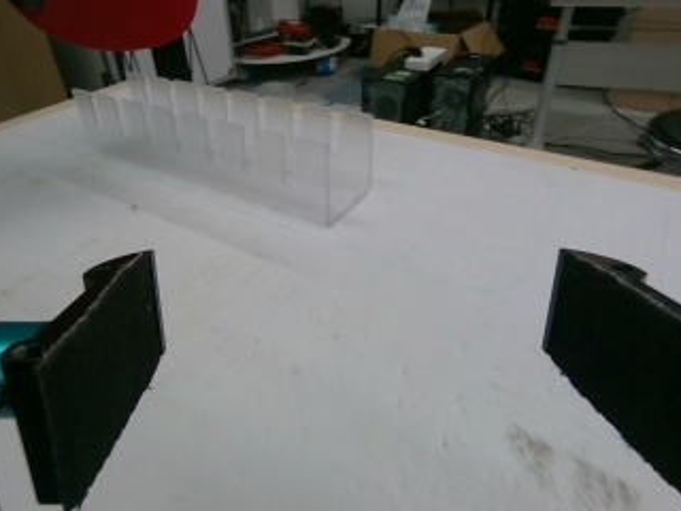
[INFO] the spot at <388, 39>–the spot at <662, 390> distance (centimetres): 269
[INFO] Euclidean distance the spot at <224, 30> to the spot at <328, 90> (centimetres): 65
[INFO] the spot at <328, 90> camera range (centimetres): 266
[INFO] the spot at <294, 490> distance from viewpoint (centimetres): 19
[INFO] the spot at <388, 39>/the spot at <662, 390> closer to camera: spot at <662, 390>
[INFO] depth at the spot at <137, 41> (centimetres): 33
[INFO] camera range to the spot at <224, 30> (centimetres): 234
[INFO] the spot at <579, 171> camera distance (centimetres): 41
